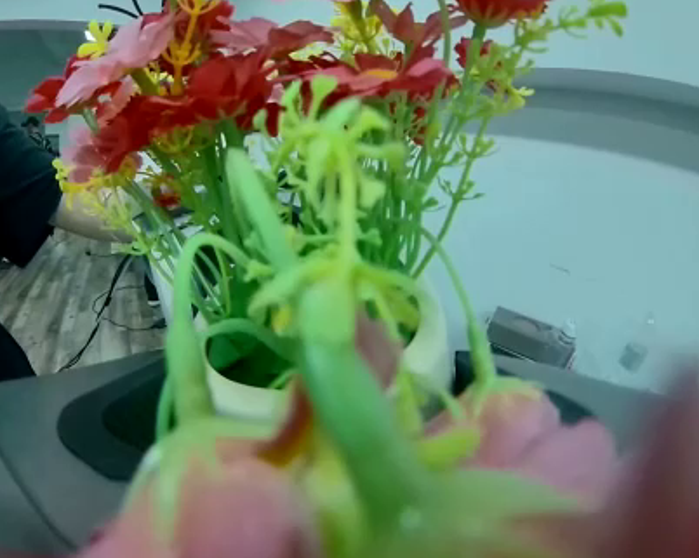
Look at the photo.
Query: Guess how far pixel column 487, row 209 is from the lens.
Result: 0.787 meters.
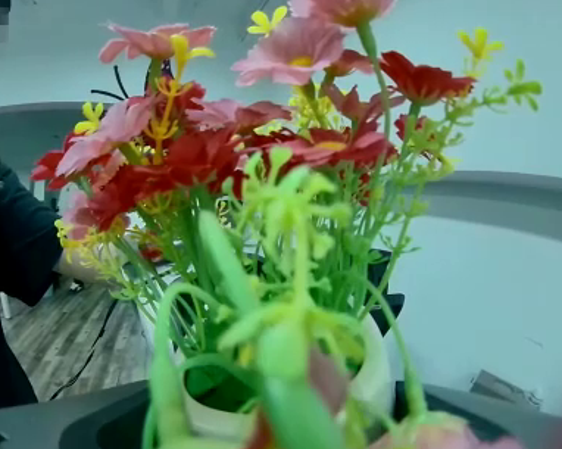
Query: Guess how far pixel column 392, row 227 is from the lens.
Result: 1.079 meters.
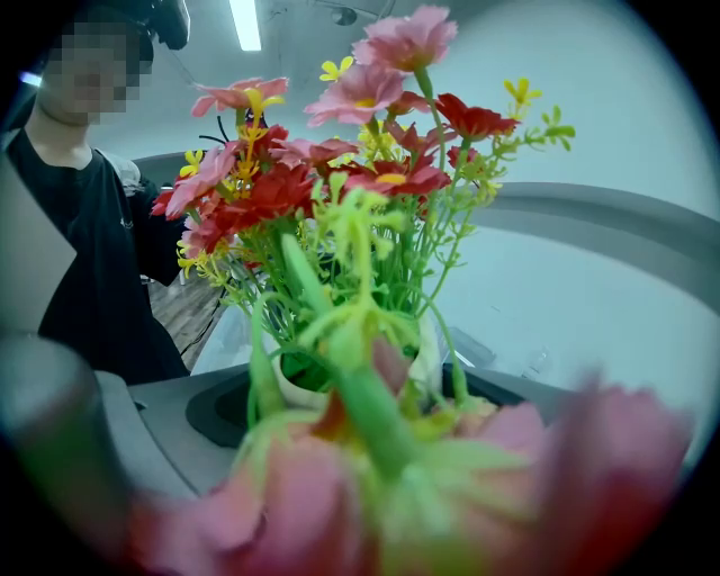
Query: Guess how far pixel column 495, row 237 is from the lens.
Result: 0.646 meters.
